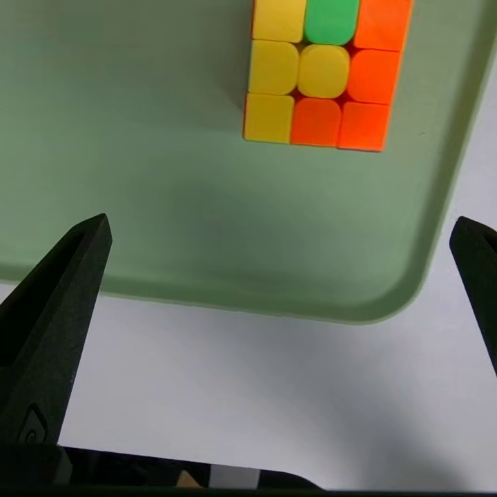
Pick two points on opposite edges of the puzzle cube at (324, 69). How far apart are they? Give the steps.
Actual span ≈ 5.6 cm
Edge pixels: (250, 63), (397, 76)
Apparent span = √((397 - 250)² + (76 - 63)²) = 148 px
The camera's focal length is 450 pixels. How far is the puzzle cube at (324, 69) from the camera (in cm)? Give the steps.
Distance from the camera = focal length × actual span / apparent span = 450 × 5.6 / 148 = 17.0 cm
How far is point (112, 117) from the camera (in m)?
0.232
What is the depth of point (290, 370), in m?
0.291
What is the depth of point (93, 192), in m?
0.249
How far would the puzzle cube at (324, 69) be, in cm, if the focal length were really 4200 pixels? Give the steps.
Distance from the camera = focal length × actual span / apparent span = 4200 × 5.6 / 148 = 158.9 cm
